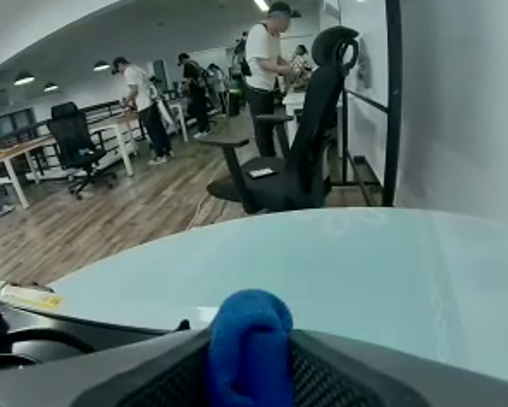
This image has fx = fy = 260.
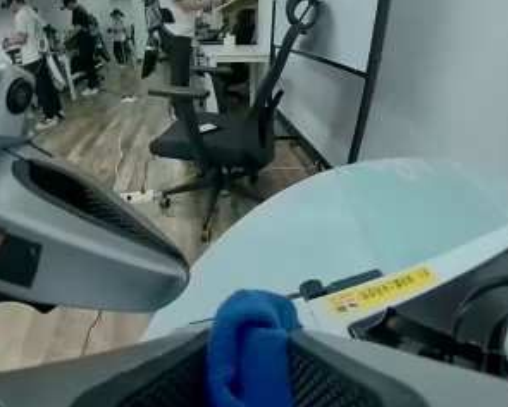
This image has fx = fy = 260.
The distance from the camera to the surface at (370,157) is 1.29 m.
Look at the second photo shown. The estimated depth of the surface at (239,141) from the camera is 1.19 m.
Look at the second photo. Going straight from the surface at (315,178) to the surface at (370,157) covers 1.05 m.
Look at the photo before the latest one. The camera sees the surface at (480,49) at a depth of 0.56 m.
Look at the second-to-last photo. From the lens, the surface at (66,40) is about 3.66 m away.
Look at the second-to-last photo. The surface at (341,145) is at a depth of 1.94 m.
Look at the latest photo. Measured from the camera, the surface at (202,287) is 0.24 m away.
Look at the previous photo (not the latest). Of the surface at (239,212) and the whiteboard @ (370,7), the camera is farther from the surface at (239,212).
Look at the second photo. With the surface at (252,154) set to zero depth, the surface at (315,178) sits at -0.75 m.
